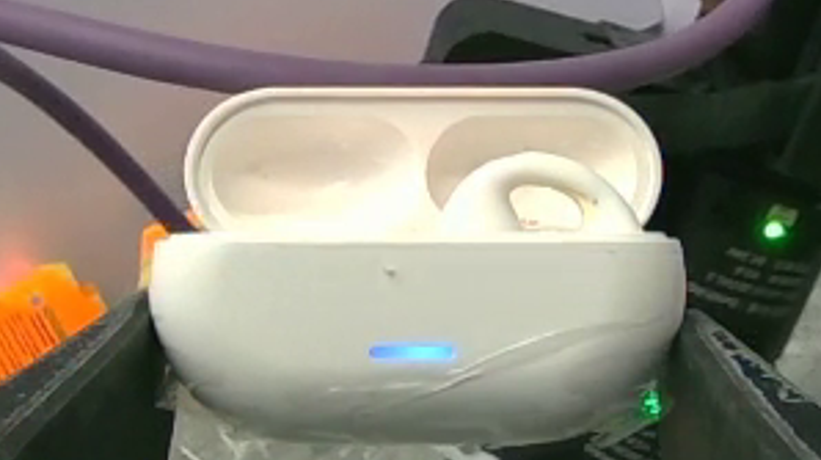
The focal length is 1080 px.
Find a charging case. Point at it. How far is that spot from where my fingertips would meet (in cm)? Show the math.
Where the fingertips would meet: pixel (427, 328), depth ≈ 14.9 cm
Charging case: pixel (323, 315), depth ≈ 12.6 cm
Ahead = object depth - fingertip depth = 12.6 - 14.9 = -2.3 cm
Right of the fingertips ≈ -1.1 cm
Down from the fingertips ≈ -0.4 cm
Straight-line distance = √(ahead² + right² + down²) = √((-2.3)² + (-1.1)² + (-0.4)²) = 2.6 cm
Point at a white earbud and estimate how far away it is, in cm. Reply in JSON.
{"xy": [477, 207], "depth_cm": 13.7}
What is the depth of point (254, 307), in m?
0.126
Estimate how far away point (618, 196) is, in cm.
14.1
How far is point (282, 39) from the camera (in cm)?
85.4
